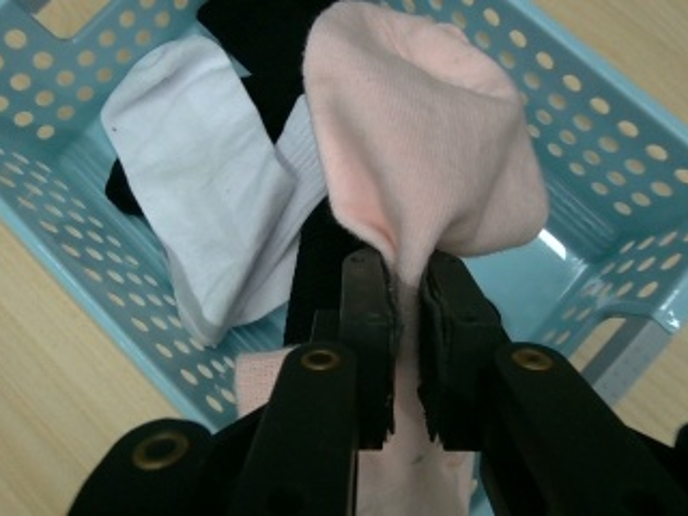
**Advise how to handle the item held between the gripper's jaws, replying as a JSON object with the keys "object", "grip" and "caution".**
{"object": "pale pink sock", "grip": "keep the soft fabric pinched firmly between both jaws", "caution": "lift slowly so it does not slip or drag other items along"}

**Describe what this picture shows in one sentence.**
A black two-fingered gripper pinches a pale pink sock above a light blue perforated plastic basket that holds white and black socks, on a light wood-look surface.

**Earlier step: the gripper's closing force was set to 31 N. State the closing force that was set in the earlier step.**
31 N

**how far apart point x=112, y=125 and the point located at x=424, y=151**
234 millimetres

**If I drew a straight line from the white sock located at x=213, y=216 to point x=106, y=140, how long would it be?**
97 millimetres

